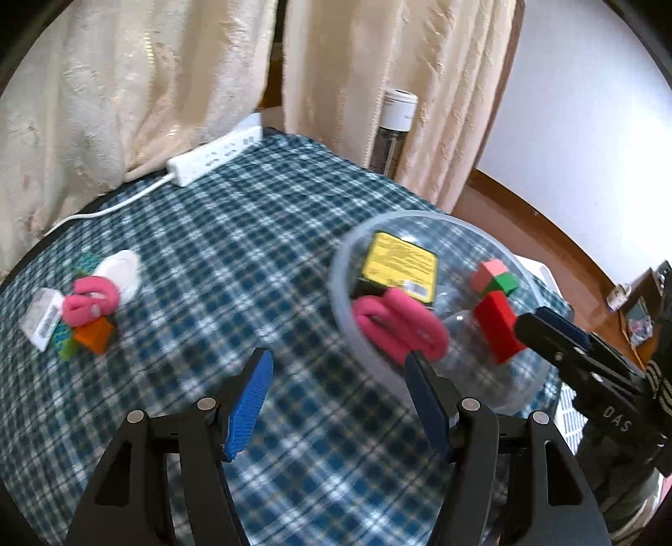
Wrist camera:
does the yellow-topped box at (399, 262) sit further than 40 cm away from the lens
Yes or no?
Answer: no
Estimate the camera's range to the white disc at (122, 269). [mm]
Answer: 193 mm
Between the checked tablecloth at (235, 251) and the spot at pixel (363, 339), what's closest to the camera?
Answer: the spot at pixel (363, 339)
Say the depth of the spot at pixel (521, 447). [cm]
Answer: 5.3 cm
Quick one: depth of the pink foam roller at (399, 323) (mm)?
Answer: 185 mm
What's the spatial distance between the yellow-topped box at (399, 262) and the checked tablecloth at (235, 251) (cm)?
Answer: 16.0 cm
